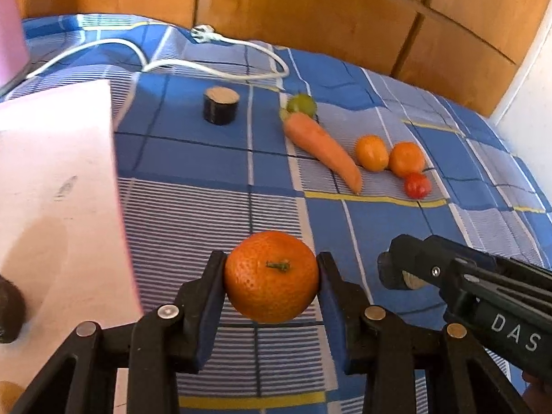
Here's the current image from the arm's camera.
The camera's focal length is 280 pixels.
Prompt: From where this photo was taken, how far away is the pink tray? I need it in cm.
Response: ~17cm

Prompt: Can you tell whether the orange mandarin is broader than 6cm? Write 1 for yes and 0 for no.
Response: 0

